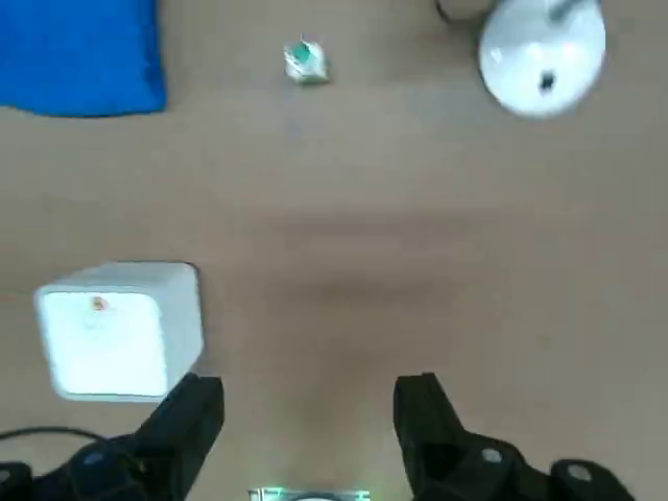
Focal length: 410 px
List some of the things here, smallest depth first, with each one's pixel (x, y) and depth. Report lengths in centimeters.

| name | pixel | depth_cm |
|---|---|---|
| white plastic box | [114, 331] | 45.6 |
| white lamp base | [535, 66] | 46.2 |
| blue cloth | [61, 57] | 47.1 |

